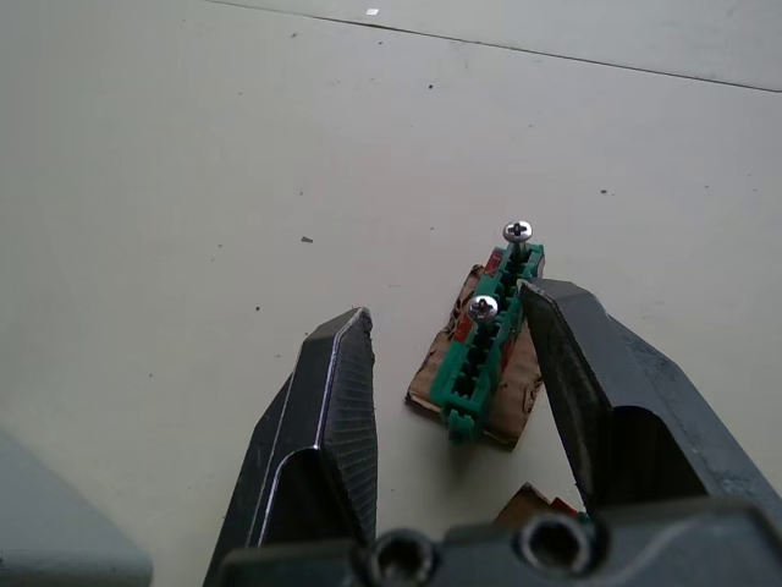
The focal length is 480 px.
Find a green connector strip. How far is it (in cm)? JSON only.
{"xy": [468, 376], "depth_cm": 10.1}
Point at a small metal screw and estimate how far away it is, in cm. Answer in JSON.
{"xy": [482, 308], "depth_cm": 10.1}
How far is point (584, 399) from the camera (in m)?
0.07
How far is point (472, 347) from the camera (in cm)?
10.0
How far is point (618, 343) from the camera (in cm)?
6.7
